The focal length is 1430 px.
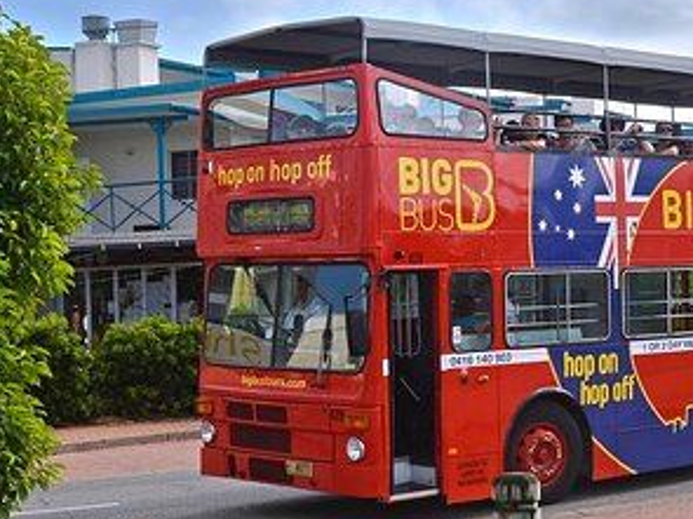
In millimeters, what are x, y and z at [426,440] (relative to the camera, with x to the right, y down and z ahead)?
(714, 1621, 12796)

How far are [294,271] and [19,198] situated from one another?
4791mm

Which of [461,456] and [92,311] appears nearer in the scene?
[461,456]

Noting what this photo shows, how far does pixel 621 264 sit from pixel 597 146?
1212 mm

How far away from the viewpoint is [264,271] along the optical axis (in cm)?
1303

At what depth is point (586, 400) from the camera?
1366cm

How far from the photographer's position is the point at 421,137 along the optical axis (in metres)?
12.4

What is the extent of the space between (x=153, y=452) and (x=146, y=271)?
53.1ft

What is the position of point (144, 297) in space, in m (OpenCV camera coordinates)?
(-4.95, 0.94, 36.02)

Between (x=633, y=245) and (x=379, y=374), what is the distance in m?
3.55

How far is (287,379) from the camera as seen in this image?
41.8 ft

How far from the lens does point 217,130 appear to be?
45.8ft

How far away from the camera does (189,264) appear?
35103 mm

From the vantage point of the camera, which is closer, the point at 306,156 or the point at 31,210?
the point at 31,210

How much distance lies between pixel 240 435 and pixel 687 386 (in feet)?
15.5

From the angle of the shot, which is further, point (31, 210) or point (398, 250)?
point (398, 250)

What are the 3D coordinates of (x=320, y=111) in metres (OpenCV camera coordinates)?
(-0.21, -1.26, 12.44)

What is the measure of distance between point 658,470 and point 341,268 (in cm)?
483

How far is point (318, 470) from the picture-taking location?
12.4m

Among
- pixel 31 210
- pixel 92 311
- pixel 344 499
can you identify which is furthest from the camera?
pixel 92 311

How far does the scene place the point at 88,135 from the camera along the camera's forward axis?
1394 inches

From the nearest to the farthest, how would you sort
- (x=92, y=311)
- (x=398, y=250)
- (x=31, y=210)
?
(x=31, y=210)
(x=398, y=250)
(x=92, y=311)

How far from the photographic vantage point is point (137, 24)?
40942 mm
